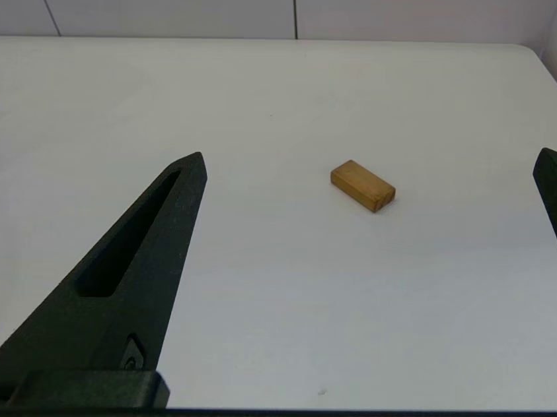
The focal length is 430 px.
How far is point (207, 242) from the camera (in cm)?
37.2
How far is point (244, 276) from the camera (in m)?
0.347
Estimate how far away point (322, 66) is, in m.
0.608
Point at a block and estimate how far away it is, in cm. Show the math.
Location: (359, 183)
Endpoints: (336, 168), (388, 203)
Size in pixels = sqrt((388 - 336)**2 + (203 - 168)**2) = 63 px
Actual size ~ 6.0 cm
Depth = focal length * actual size / size in pixels = 430 * 6.0 / 63 = 41.0 cm
